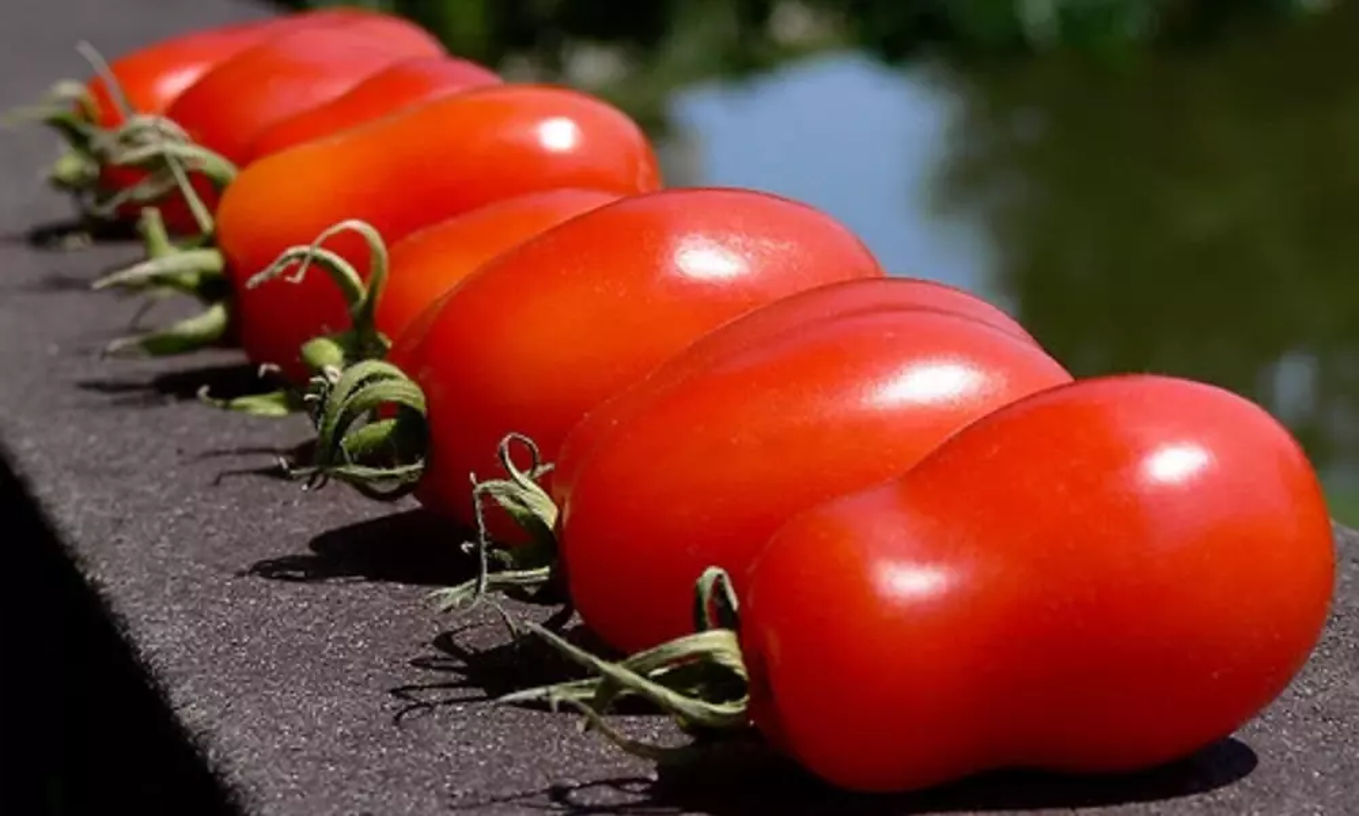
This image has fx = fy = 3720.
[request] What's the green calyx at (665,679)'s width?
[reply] Looks like 2.7 cm.
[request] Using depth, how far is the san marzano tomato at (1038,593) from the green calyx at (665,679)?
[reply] Roughly 4.2 cm in a straight line.
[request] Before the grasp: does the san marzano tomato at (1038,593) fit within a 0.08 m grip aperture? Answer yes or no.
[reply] Yes
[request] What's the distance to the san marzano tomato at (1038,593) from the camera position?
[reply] 40.0 cm.
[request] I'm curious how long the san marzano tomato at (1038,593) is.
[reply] Looks like 8.8 cm.
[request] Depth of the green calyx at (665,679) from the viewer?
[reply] 40.8 cm, roughly.
